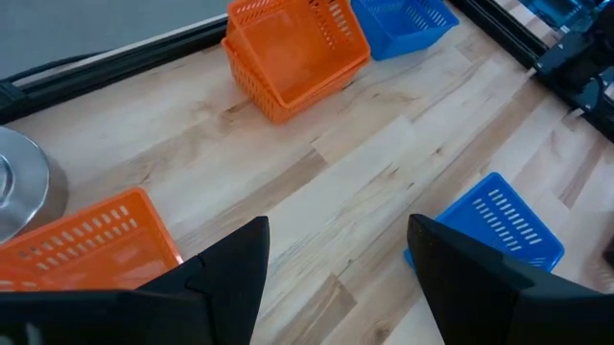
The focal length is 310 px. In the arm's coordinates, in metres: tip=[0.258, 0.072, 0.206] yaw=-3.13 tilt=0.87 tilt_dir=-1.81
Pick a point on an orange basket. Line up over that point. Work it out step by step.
Orange basket: at (106, 248)
Spot straight below the gripper: (257, 299)
Error right in the picture ≈ -0.140 m
Error up in the picture ≈ 0.040 m
Picture right, in the arm's axes = (cos(yaw), sin(yaw)) = (cos(-3.13), sin(-3.13)) = (-1.000, -0.012)
Picture up, in the arm's axes = (-sin(yaw), cos(yaw)) = (0.012, -1.000)
Move = error right · picture right + error up · picture up = -0.140 · (-1.000, -0.012) + 0.040 · (0.012, -1.000) = (0.140, -0.038) m
Goal = tip + move = (0.258, 0.072) + (0.140, -0.038) = (0.398, 0.034) m
Length of the move = √(0.140² + (-0.038)²) = 0.145 m
Lined up before moving (within 0.02 m)? 0.145 ≥ 0.02, so no
